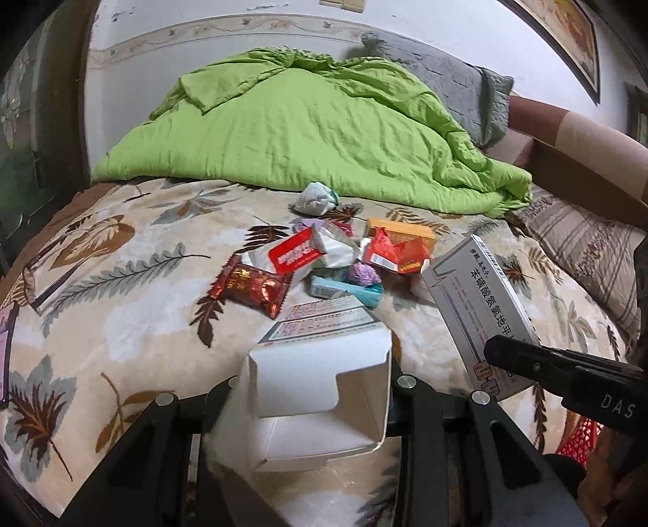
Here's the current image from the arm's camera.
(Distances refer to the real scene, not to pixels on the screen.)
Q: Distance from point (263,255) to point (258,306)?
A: 2.5 inches
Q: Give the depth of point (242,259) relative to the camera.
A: 10.6 inches
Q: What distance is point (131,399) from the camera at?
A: 4.9 inches
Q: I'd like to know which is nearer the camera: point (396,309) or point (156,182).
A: Point (396,309)
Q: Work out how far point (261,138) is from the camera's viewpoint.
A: 19.1 inches
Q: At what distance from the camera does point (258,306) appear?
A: 9.1 inches
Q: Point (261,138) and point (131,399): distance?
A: 20.9 inches
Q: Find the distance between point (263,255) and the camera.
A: 10.5 inches
